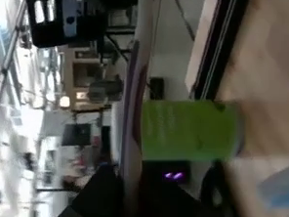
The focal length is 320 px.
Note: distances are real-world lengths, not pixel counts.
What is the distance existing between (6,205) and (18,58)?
6.957ft

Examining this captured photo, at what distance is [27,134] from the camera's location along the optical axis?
456.2cm

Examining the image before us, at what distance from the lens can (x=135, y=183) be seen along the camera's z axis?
90mm

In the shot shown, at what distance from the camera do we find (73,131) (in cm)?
390.8

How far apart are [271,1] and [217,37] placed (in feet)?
0.492

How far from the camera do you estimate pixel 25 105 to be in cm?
462.0

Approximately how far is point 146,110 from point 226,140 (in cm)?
13.8

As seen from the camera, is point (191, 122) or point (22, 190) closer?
point (191, 122)

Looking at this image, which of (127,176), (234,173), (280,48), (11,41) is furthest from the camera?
(11,41)

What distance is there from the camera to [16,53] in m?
4.429

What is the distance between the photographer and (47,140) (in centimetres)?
459.0

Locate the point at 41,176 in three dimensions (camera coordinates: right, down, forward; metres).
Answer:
(-1.509, 0.991, 4.419)

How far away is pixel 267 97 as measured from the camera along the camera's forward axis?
0.488 metres

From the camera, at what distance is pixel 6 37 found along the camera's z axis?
13.949 ft

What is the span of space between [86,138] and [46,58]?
1.651m

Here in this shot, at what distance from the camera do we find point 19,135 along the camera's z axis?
4523 millimetres

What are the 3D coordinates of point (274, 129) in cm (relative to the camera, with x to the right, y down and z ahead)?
(17.9, 3.0, 46.7)

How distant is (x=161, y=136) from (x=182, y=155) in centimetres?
5.1

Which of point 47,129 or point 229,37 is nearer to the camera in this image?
point 229,37

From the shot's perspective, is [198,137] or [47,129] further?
[47,129]

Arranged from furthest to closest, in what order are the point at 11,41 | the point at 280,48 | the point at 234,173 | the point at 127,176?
the point at 11,41
the point at 234,173
the point at 280,48
the point at 127,176

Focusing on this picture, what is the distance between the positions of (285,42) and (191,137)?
19.1cm

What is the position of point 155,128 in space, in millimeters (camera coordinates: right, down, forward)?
(16, 33, 523)
